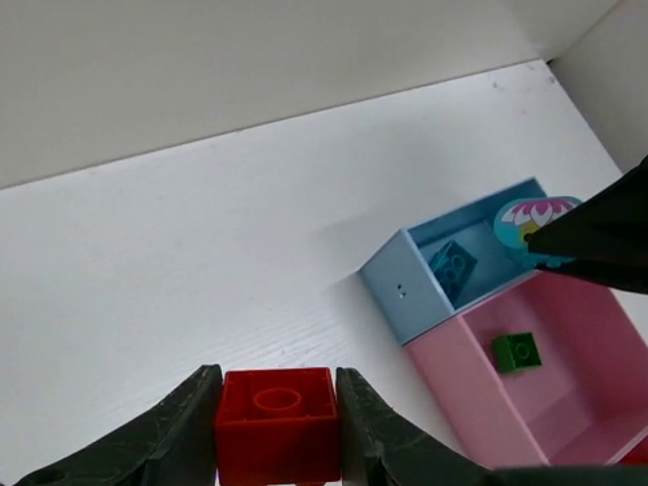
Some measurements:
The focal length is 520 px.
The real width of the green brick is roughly 3.7 centimetres.
